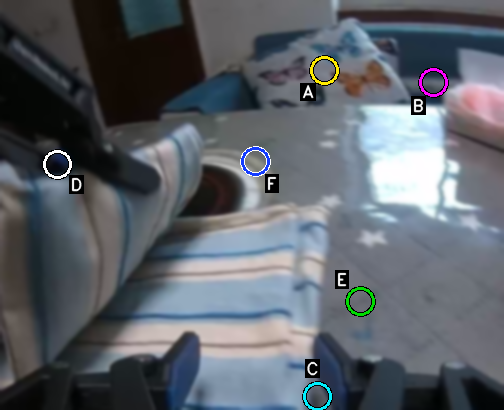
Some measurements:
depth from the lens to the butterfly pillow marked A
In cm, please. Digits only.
154.4
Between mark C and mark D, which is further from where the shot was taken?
mark D
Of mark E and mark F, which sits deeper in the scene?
mark F
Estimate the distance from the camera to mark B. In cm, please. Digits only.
166.1
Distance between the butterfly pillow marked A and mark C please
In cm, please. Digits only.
155.1
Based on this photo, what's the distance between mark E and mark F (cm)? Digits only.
26.6
